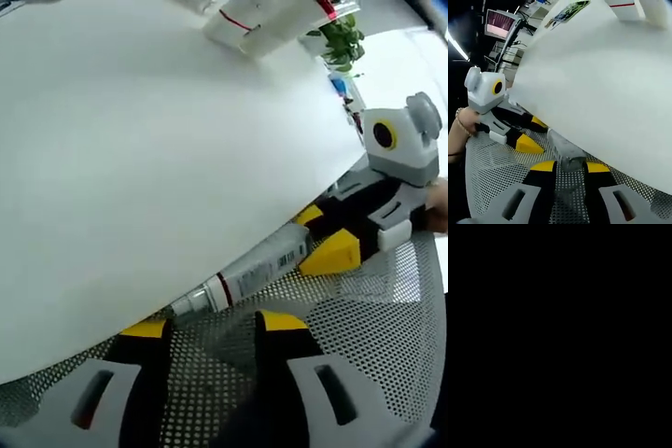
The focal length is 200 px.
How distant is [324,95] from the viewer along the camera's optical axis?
45.0 centimetres

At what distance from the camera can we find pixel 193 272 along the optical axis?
0.339 ft

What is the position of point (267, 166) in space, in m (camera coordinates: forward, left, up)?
(0.160, -0.037, 0.048)

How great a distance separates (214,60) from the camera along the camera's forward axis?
136 mm

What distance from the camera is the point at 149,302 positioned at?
0.09 meters

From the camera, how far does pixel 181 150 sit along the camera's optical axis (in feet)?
0.35

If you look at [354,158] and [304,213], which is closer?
[304,213]

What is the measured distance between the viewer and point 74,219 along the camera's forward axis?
0.216ft

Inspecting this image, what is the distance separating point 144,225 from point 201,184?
0.138 ft

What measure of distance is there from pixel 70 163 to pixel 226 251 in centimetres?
9.8

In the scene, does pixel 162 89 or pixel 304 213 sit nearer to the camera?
pixel 162 89

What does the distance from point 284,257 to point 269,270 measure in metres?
0.02

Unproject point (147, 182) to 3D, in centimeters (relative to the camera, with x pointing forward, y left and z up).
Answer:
(9.1, 3.7, 2.1)

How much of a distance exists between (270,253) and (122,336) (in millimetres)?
102

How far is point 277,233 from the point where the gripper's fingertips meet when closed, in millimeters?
74

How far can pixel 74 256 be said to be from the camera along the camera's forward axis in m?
0.06

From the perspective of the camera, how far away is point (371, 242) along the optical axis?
11.5 cm

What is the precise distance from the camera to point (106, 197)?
77mm

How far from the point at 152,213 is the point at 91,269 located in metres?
0.04

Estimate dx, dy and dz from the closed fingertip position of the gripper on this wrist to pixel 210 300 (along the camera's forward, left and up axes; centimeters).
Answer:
(-1.0, -0.2, 0.4)

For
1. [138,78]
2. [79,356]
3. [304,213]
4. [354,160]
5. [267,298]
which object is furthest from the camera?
[354,160]

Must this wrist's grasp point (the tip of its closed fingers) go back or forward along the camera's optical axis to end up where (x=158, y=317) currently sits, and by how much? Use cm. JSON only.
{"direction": "back", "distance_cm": 3.2}

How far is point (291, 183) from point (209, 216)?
110mm

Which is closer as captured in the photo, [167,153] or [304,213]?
[167,153]

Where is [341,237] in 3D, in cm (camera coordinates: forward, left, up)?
(12.8, -8.8, -1.0)

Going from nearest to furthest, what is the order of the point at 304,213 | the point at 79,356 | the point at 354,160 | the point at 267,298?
the point at 79,356 → the point at 267,298 → the point at 304,213 → the point at 354,160

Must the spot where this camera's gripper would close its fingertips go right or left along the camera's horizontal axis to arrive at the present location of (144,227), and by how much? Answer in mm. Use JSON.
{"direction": "left", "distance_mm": 27}
